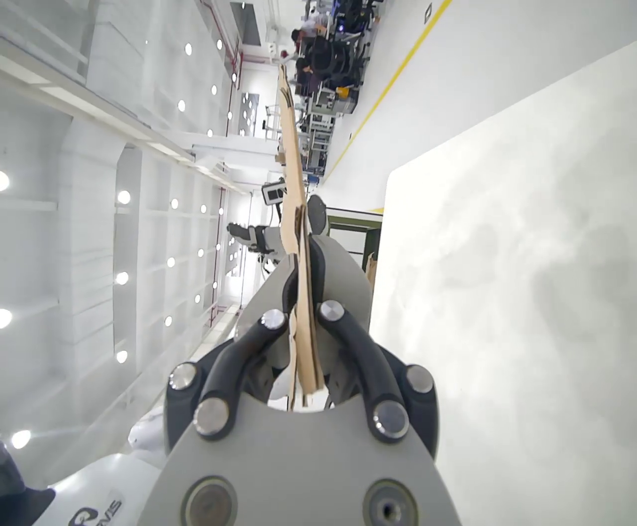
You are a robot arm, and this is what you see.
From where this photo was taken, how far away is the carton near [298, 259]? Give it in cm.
11.6 cm or so.

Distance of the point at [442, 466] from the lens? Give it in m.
The depth is 0.356 m.

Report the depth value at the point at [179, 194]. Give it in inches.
It's 238.5 in away.

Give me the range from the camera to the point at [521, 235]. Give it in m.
The depth is 0.272 m.

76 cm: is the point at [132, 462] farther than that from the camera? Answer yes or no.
No.

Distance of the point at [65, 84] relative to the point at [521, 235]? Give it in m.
4.733 m or so.

